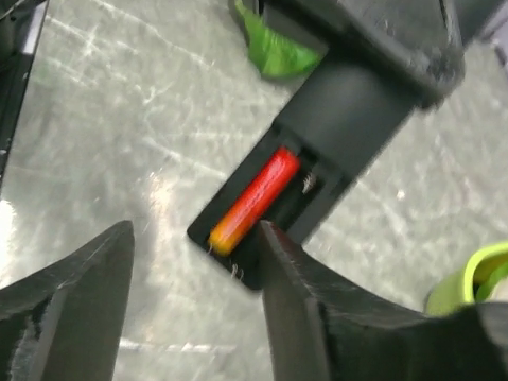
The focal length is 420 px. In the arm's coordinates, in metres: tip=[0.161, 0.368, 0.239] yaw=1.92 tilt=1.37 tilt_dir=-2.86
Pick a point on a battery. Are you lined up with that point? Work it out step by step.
Battery: at (282, 167)
Going straight down, the gripper lands at: (189, 238)
Gap right in the picture ≈ 0.028 m
Gap up in the picture ≈ 0.022 m
Picture right, in the arm's axes = (cos(yaw), sin(yaw)) = (cos(1.92), sin(1.92)) = (-0.342, 0.940)
Picture up, in the arm's axes = (-sin(yaw), cos(yaw)) = (-0.940, -0.342)
Move = gap right * picture right + gap up * picture up = 0.028 * (-0.342, 0.940) + 0.022 * (-0.940, -0.342) = (-0.030, 0.019) m
Target = tip + move = (0.161, 0.368) + (-0.030, 0.019) = (0.131, 0.387) m
Length of the move = sqrt((-0.030)^2 + 0.019^2) = 0.036 m
Lined up (within 0.02 m)? 0.036 >= 0.02, so no
